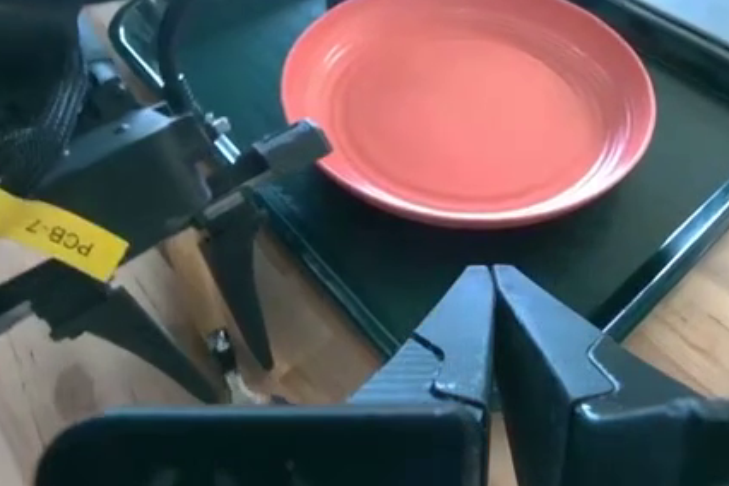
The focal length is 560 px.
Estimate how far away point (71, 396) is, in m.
0.26
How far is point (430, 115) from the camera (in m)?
0.40
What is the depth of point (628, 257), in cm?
33.1
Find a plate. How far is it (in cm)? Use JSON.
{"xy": [473, 89], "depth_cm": 41.6}
